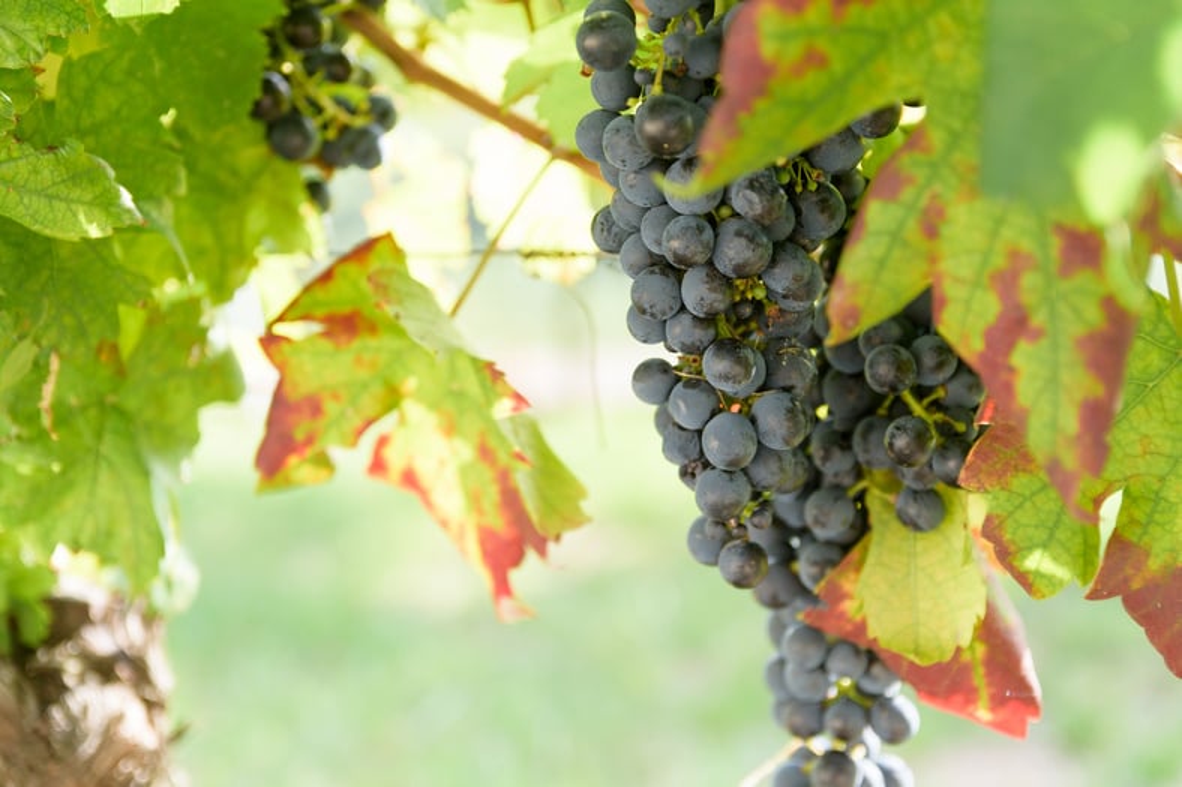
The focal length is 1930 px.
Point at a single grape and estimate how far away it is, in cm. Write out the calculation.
Pixel: (668, 125)
Endpoints: (636, 134), (705, 113)
Size in the image = √((705 − 636)² + (134 − 113)²) = 72 px
Physical size ≈ 1.5 cm
Depth = focal length × physical size ÷ size in the image = 1930 × 1.5 ÷ 72 = 40.2 cm
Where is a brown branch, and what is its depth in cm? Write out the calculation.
Pixel: (458, 90)
Endpoints: (341, 15), (602, 177)
Size in the image = √((602 − 341)² + (177 − 15)²) = 307 px
Physical size ≈ 8.9 cm
Depth = focal length × physical size ÷ size in the image = 1930 × 8.9 ÷ 307 = 56.0 cm
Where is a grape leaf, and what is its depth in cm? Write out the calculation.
Pixel: (431, 406)
Endpoints: (293, 302), (545, 541)
Size in the image = √((545 − 293)² + (541 − 302)²) = 347 px
Physical size ≈ 9.5 cm
Depth = focal length × physical size ÷ size in the image = 1930 × 9.5 ÷ 347 = 52.8 cm
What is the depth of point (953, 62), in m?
0.358
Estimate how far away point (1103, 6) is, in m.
0.334
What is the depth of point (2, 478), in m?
0.503
